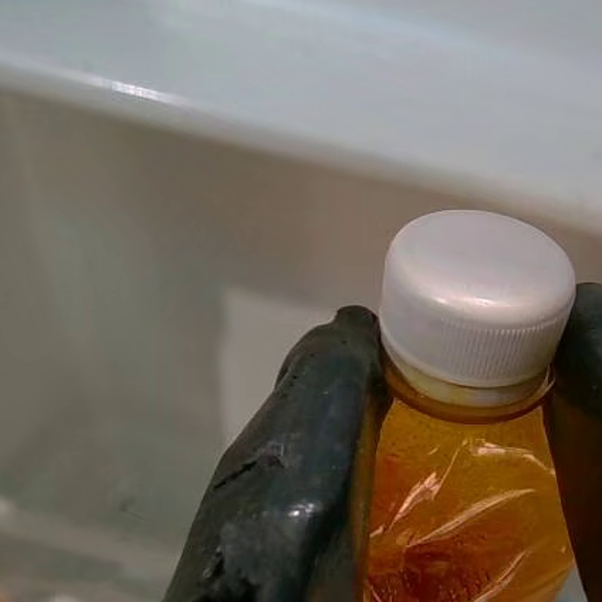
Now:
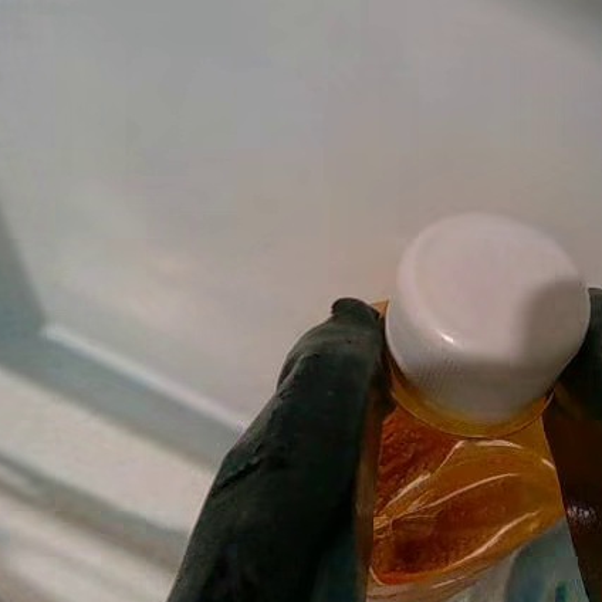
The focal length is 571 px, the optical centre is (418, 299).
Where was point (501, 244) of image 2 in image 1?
moved
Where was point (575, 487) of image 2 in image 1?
on the gripper
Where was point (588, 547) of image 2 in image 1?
on the gripper
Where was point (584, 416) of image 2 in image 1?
on the gripper
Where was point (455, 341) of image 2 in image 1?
moved
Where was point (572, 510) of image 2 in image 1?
on the gripper
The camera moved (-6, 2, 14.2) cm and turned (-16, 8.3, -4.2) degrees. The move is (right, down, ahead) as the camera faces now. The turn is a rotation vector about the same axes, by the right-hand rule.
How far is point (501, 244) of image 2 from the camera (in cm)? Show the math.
In image 1: it moved, so can't triangulate
Depth ≈ 8.2 cm
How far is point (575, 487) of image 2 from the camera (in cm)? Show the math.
In image 1: it moves with the camera, so can't triangulate
Depth ≈ 7.7 cm
